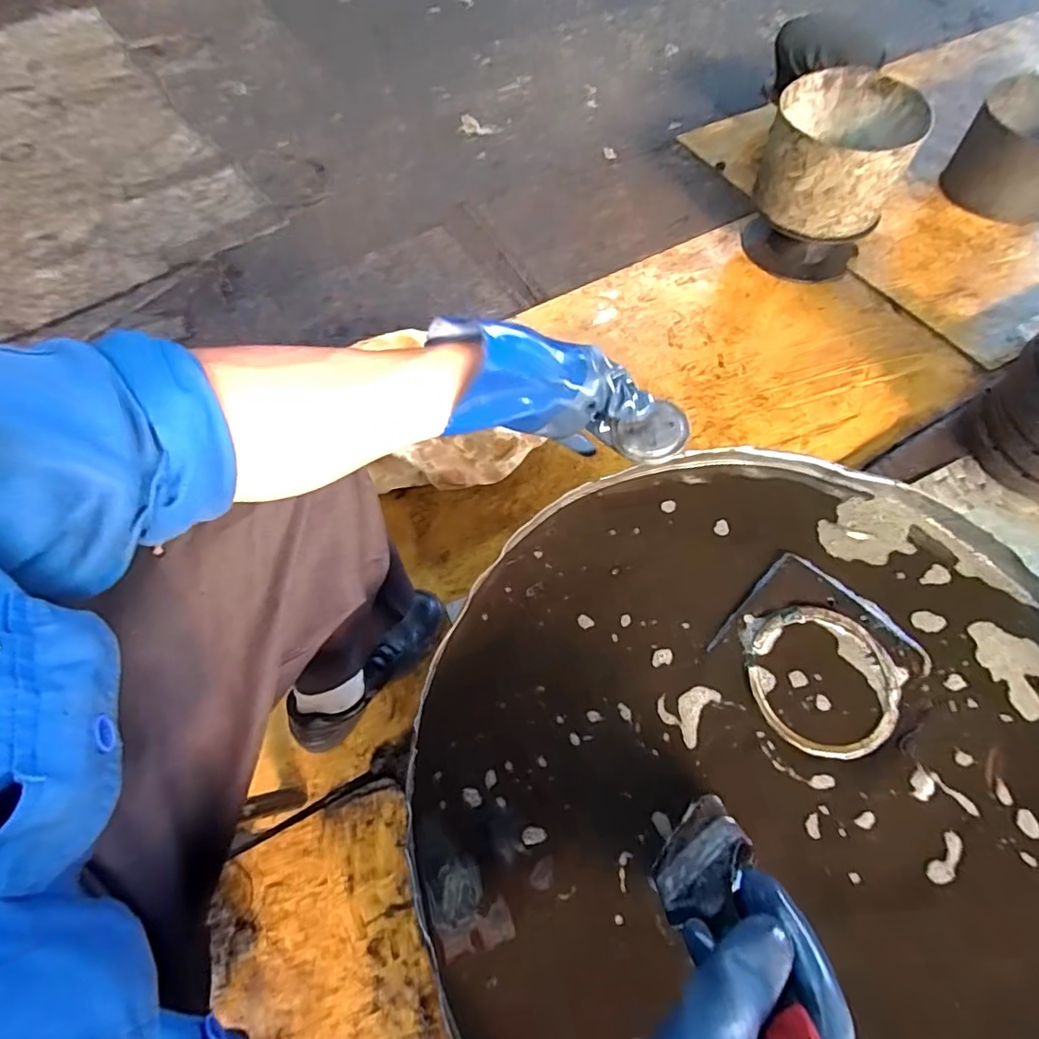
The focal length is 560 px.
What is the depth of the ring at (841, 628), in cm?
47.0
